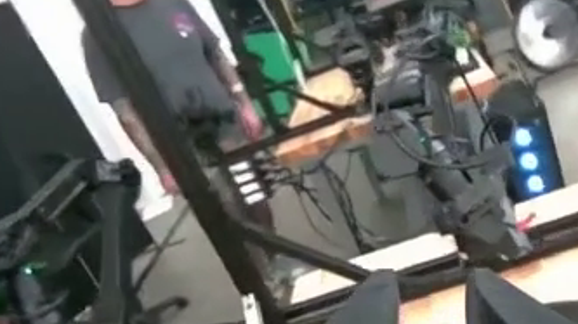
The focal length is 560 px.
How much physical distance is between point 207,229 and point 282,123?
1.340 metres

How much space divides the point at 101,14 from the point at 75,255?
224.1 cm

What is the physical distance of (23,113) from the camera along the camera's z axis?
336.4 cm

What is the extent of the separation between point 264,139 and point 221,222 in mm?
1260

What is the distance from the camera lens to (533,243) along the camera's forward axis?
0.854 meters

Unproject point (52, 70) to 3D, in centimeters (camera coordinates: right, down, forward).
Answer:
(-135.6, -52.9, 364.8)

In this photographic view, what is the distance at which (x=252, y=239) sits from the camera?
890 millimetres

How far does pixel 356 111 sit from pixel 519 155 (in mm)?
929

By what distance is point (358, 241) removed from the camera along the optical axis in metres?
2.094

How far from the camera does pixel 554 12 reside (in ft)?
11.469

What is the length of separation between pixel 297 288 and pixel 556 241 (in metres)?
0.482

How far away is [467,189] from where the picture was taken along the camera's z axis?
2.216ft

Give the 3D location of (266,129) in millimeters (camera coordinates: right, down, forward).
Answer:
(-74, -120, 2177)

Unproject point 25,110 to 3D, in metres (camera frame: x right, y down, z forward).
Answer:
(-1.403, -0.272, 3.379)

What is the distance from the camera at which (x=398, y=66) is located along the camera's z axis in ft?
2.405

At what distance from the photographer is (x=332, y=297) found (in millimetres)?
981

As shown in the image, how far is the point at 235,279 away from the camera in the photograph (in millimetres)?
910
